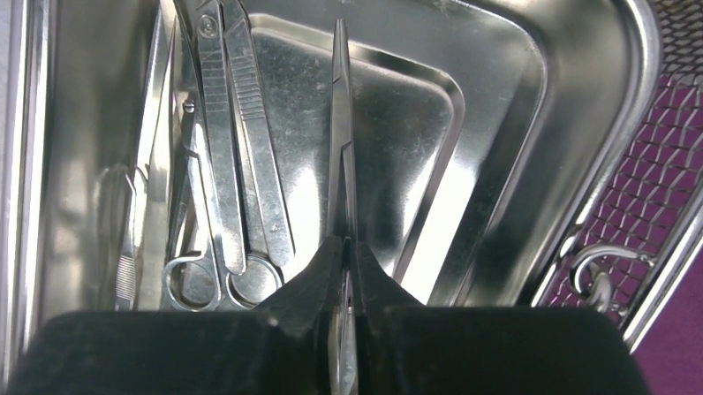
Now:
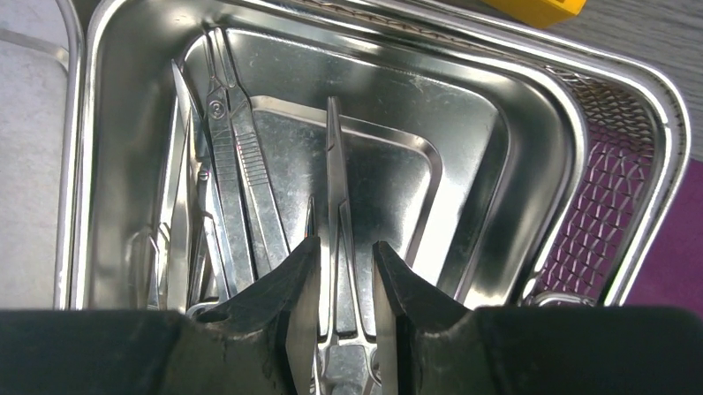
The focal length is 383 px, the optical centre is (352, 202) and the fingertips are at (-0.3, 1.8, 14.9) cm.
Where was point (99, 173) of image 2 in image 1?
[59, 99]
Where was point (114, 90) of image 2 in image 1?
out of view
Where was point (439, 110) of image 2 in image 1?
[466, 41]
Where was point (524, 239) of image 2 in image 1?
[561, 194]
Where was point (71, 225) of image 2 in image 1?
[22, 163]
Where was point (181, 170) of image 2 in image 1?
[163, 98]
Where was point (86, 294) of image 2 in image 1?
[41, 236]
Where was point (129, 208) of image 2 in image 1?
[98, 142]
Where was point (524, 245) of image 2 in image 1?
[561, 200]
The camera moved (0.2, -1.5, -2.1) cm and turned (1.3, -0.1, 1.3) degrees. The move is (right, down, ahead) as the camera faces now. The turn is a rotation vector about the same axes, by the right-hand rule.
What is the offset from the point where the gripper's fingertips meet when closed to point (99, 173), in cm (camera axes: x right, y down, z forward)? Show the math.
Match in image 1: (59, 99)
Lens distortion: small
With the camera's turn undone = (59, 99) rotated by (-1.3, 0.1, -1.3) degrees = (60, 115)
Parallax in y = 115 - 173 = -58 px
Pixels from centre = 115 - 202 = -87 px
Depth = (focal length * move down - pixels from centre * move ahead) / parallax = (383 * (-1.5) - (-87) * (-2.1)) / (-58) = (-574.5 - 182.7) / (-58) = -757.2 / (-58) = 13.1 cm
Right of the camera = (x - centre x) * depth / focal length = (99 - 352) * 13.1 / 383 = -8.7 cm
Down from the camera = (y - centre y) * depth / focal length = (173 - 202) * 13.1 / 383 = -1.0 cm
From the fingertips = (right, down, depth) - fingertips = (-8.7, -1.0, 13.1) - (-0.3, 1.8, 14.9) = (-8.4, -2.8, -1.8) cm
Between the fingers? no
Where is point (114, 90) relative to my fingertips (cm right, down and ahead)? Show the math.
Match in image 1: out of view, so can't triangulate
Estimated depth ≈ 13.0 cm
Right of the camera ≈ -8.2 cm
Down from the camera ≈ -3.9 cm
From the fingertips = (right, down, depth) - fingertips = (-8.2, -3.9, 13.0) - (-0.3, 1.8, 14.9) = (-7.9, -5.7, -1.9) cm
Between the fingers? no
